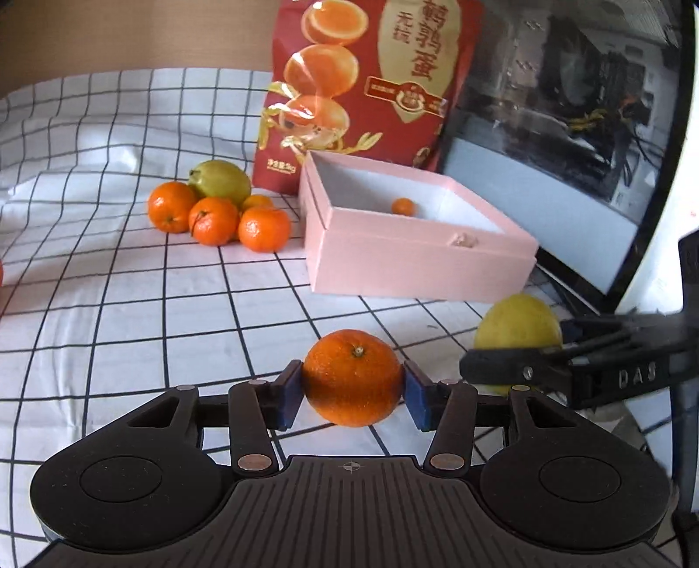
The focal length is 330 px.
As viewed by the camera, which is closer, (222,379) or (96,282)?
(222,379)

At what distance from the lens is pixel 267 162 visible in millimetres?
395

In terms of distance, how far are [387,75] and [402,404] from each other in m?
0.366

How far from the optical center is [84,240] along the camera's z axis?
0.231 m

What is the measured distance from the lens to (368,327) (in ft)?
0.734

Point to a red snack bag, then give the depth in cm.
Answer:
[363,86], 34.2 cm

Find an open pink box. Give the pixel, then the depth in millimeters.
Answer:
[419, 272], 251 millimeters

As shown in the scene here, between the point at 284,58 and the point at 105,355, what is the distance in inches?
14.48

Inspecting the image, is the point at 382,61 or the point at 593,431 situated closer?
the point at 593,431

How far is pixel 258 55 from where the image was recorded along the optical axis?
1.169 ft

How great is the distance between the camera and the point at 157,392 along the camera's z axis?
14.0cm

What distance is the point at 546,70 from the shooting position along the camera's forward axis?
29.1 cm

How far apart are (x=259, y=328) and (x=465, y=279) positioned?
0.170 metres

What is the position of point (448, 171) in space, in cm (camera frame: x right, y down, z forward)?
(15.1, -18.2, 46.9)

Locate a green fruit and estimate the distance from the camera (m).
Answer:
(221,184), 0.280 m

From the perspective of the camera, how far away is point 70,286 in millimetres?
180

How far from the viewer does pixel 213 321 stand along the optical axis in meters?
0.195

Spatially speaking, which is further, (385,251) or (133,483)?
(385,251)

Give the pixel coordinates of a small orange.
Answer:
(403,207)

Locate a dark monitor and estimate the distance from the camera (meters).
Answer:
(563, 109), 0.314 meters

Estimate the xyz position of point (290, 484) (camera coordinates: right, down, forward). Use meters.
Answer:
(-0.011, 0.037, 0.053)

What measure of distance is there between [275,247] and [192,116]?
0.270 metres
